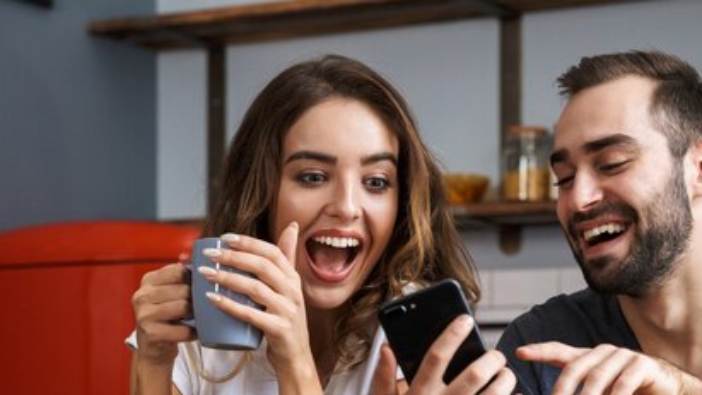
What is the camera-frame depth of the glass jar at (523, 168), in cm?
370.3
